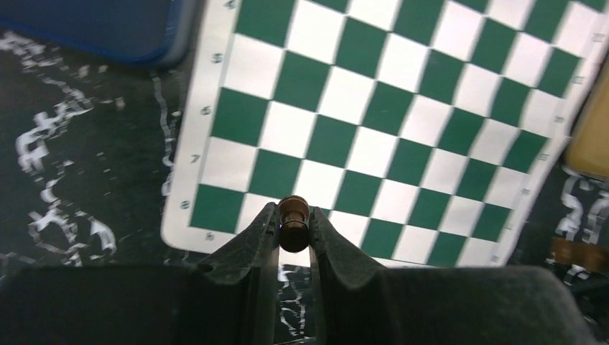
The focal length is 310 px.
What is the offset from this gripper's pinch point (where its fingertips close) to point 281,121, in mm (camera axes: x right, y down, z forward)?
(-10, -58, 86)

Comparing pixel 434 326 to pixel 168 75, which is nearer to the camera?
pixel 434 326

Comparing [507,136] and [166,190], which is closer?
[166,190]

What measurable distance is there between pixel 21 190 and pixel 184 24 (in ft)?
0.541

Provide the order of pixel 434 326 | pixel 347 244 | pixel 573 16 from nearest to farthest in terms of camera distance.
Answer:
pixel 434 326, pixel 347 244, pixel 573 16

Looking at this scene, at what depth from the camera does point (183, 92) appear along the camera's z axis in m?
0.217

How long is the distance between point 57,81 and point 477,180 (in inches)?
13.44

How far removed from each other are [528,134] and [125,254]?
364mm

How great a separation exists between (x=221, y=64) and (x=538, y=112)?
11.03 inches

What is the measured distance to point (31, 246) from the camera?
0.738 ft

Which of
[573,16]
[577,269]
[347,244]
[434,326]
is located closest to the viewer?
[434,326]

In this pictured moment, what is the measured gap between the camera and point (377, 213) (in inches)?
10.80

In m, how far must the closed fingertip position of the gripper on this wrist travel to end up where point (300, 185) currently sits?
0.103

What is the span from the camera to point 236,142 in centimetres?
23.3

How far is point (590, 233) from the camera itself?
33.8 cm

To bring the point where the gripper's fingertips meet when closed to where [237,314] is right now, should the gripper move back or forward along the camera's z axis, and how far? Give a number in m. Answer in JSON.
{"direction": "back", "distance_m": 0.098}

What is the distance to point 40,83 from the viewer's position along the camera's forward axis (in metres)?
0.199

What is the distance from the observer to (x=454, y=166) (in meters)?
0.276

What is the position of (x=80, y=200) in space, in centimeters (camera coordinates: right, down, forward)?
(-15.9, 1.8, 22.3)

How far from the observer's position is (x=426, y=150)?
266 millimetres

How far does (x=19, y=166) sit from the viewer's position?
0.209m

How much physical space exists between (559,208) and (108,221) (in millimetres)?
423

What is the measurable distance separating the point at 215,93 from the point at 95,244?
0.147 metres

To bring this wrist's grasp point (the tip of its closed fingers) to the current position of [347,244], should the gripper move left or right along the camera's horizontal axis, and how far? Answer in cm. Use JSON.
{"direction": "right", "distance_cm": 1.8}

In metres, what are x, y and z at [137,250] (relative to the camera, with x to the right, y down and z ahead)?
(-0.126, 0.059, 0.242)

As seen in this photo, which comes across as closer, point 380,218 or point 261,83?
point 261,83

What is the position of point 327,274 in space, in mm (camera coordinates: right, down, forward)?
(6, 22, 69)
